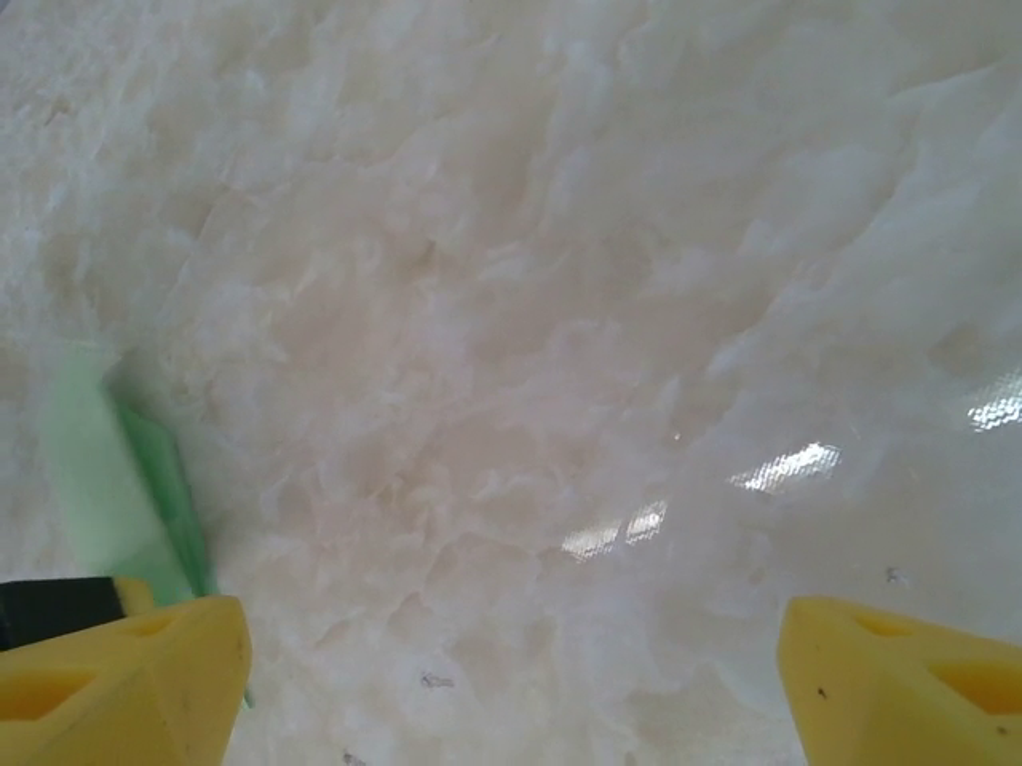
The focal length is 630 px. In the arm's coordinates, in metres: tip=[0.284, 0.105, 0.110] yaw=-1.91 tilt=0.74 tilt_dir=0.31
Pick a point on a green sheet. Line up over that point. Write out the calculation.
Green sheet: pixel (120, 481)
Going straight down, the gripper lands at: (683, 544)
Gap right in the picture ≈ -0.285 m
Gap up in the picture ≈ 0.015 m
Picture right, in the arm's axes = (cos(yaw), sin(yaw)) = (cos(-1.91), sin(-1.91)) = (-0.333, -0.943)
Picture up, in the arm's axes = (-sin(yaw), cos(yaw)) = (0.943, -0.333)
Move = gap right * picture right + gap up * picture up = -0.285 * (-0.333, -0.943) + 0.015 * (0.943, -0.333) = (0.109, 0.264) m
Goal = tip + move = (0.284, 0.105) + (0.109, 0.264) = (0.393, 0.369) m
Length of the move = sqrt(0.109^2 + 0.264^2) = 0.286 m
Lined up before the move (within 0.02 m)? 0.286 >= 0.02, so no
